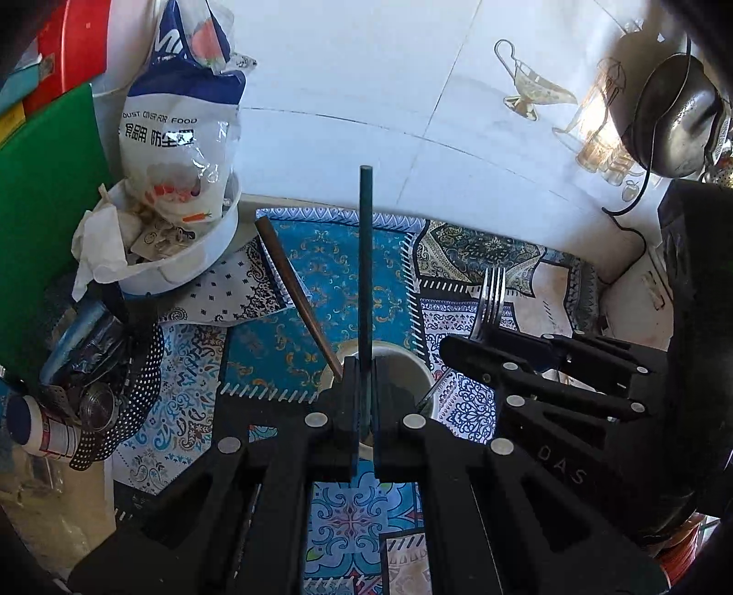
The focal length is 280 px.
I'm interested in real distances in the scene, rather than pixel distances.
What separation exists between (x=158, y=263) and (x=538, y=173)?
17.93 inches

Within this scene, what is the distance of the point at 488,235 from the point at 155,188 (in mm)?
431

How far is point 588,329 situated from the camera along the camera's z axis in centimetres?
44.7

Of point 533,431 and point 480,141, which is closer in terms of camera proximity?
point 533,431

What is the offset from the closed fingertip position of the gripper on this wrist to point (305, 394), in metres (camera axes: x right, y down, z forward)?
(-0.061, 0.065, 0.136)

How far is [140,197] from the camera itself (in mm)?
215

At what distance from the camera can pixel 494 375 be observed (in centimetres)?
11.0

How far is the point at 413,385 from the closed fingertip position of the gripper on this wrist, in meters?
0.097

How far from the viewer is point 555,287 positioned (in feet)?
1.518

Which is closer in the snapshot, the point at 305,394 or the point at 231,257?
the point at 305,394

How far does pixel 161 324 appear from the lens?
0.216m

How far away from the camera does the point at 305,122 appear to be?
0.885 feet

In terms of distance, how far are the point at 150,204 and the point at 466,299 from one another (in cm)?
42.0

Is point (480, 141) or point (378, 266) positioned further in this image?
point (378, 266)

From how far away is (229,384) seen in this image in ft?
0.818

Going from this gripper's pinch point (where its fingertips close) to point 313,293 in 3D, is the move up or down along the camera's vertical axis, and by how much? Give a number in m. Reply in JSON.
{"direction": "up", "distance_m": 0.037}

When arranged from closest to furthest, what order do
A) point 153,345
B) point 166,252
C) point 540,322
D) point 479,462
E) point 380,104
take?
point 479,462 < point 153,345 < point 166,252 < point 380,104 < point 540,322

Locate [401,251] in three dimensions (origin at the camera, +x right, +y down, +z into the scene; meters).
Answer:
(0.050, -0.065, 0.413)

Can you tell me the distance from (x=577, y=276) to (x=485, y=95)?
40.8 cm

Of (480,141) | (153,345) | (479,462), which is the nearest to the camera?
(479,462)

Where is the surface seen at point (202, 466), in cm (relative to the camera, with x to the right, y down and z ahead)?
(-4.3, 4.4, 5.3)

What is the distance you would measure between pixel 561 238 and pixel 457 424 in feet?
1.211

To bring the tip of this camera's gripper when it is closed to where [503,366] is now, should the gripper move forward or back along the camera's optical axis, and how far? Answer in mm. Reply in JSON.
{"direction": "back", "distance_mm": 22}

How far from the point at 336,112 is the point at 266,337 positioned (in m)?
0.260

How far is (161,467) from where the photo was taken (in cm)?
17.7

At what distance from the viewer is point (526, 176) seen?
1.046ft

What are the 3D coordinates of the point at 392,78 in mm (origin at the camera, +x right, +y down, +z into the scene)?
(26, -225, 229)
